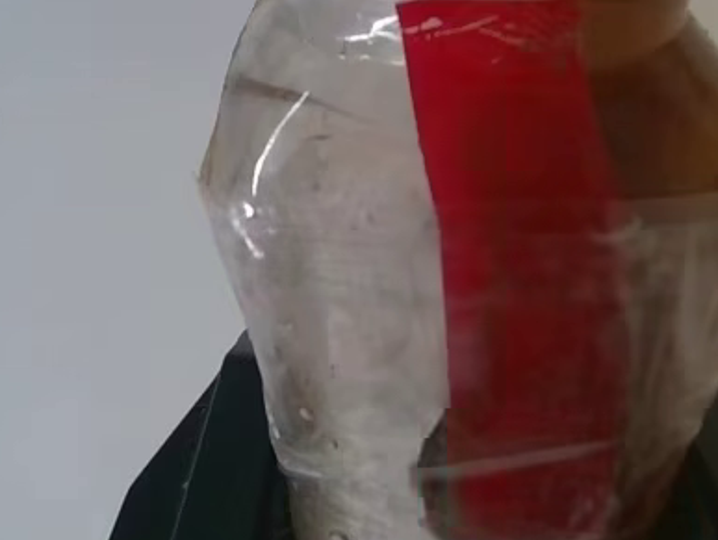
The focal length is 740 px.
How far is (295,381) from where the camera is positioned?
0.208 ft

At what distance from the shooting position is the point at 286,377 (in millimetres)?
64

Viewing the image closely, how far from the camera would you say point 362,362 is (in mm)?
60

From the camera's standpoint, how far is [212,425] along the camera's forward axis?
0.070 m

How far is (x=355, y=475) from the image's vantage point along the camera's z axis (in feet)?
0.212

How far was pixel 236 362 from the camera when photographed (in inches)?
3.00
